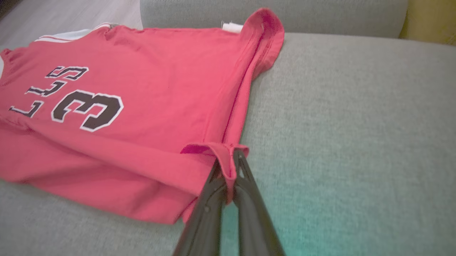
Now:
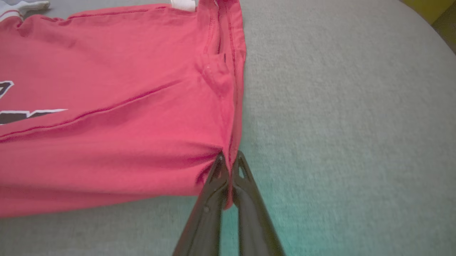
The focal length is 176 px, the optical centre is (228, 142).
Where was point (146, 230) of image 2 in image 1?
out of view
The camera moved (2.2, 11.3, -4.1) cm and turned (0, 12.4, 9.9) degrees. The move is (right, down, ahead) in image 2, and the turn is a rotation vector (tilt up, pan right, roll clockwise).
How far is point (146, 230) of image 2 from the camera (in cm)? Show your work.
In image 1: out of view, so can't triangulate
Depth ~ 11.5 cm
